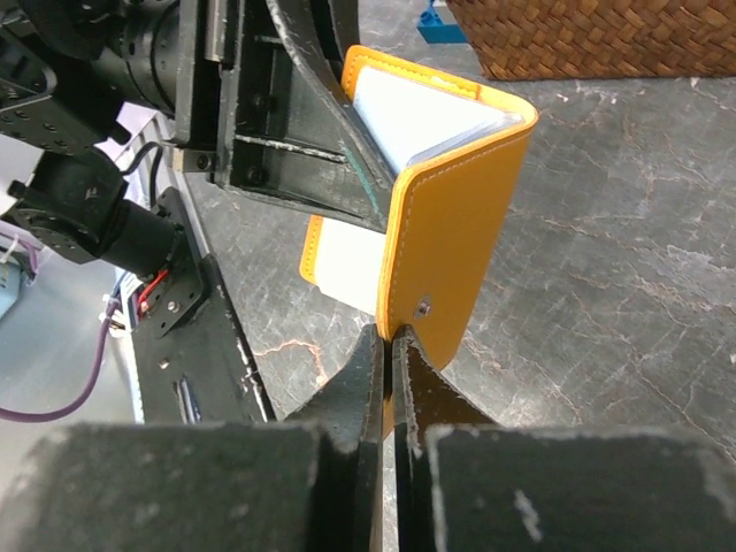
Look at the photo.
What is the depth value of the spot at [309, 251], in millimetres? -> about 225 millimetres
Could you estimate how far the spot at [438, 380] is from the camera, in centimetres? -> about 9.8 centimetres
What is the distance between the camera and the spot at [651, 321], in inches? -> about 9.0 inches
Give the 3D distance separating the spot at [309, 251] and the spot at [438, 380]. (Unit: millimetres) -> about 137 millimetres
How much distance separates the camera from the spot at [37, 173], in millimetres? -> about 398 millimetres
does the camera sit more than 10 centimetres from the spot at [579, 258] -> yes
